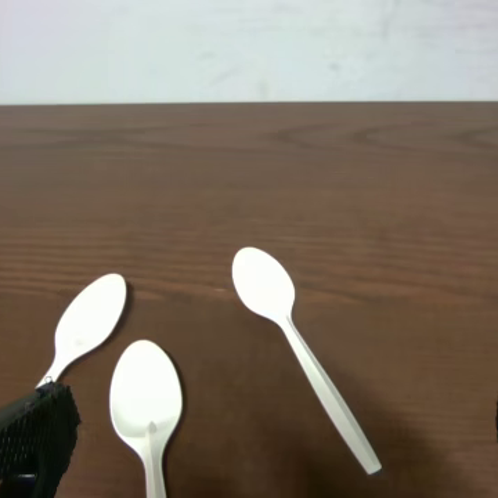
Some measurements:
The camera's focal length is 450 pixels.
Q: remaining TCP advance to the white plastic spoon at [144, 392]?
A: 4.5 inches
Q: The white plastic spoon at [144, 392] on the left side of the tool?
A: yes
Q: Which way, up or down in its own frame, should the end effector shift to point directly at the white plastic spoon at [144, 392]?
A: down
